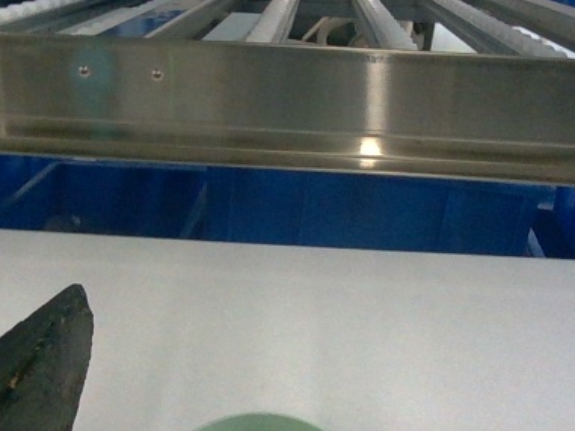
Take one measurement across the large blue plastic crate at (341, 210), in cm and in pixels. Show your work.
Real size ~ 45.6 cm
Endpoints: (206, 203), (532, 221)
Apparent size = sqrt((532 - 206)**2 + (221 - 203)**2) = 326 px
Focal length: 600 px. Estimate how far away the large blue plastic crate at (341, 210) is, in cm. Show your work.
Depth = focal length * real size / apparent size = 600 * 45.6 / 326 = 83.9 cm
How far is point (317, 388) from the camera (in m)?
0.403
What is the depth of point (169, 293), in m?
0.477
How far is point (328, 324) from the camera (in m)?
0.454
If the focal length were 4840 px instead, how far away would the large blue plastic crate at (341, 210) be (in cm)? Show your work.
Depth = focal length * real size / apparent size = 4840 * 45.6 / 326 = 677.0 cm
